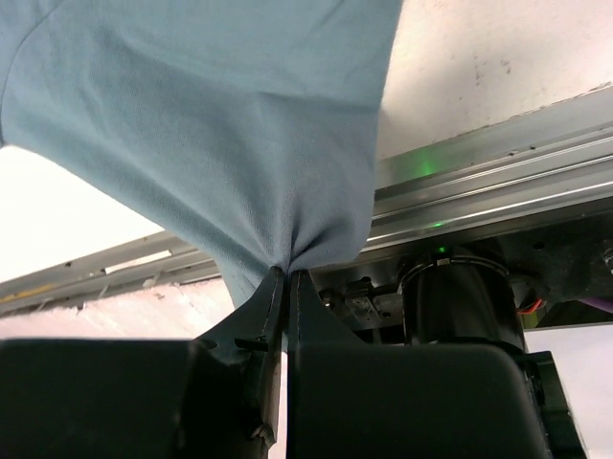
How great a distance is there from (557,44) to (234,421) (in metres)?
0.18

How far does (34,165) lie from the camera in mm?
232

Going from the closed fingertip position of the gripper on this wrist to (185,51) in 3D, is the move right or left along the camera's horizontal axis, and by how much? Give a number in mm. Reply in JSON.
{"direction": "left", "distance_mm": 48}

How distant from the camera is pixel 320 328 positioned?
86 mm

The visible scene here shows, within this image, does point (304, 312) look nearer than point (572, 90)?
Yes

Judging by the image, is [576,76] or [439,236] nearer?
[576,76]

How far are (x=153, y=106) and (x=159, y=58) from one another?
0.073 ft

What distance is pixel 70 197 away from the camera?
246 mm

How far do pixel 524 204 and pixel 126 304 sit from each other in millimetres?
308

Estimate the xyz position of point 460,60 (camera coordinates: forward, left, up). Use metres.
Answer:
(0.156, -0.064, 0.073)

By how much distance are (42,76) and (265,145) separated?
118mm

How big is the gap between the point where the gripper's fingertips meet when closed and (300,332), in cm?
6.6

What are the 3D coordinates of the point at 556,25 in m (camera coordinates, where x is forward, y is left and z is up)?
(0.142, -0.096, 0.081)

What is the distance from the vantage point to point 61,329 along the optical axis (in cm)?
37.7

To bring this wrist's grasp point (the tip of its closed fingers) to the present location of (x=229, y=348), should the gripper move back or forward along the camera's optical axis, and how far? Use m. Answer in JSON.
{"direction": "back", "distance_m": 0.078}

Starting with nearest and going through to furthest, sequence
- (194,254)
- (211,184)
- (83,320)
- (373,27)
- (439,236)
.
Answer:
1. (373,27)
2. (211,184)
3. (439,236)
4. (194,254)
5. (83,320)

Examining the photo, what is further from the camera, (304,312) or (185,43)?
(185,43)

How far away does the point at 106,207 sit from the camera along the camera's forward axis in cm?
24.8

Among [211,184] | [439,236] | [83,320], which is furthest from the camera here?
[83,320]

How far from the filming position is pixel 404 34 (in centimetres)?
15.2

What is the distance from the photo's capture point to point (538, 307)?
0.25 meters

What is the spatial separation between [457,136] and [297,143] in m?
0.08

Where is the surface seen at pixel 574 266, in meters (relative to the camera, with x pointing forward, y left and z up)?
(0.215, -0.155, -0.018)

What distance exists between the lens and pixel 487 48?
0.15 metres

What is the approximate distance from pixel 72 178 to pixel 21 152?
0.03 metres

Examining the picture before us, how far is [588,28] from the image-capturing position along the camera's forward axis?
142 mm

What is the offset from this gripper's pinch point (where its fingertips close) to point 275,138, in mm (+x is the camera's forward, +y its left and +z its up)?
(28, 9, 63)
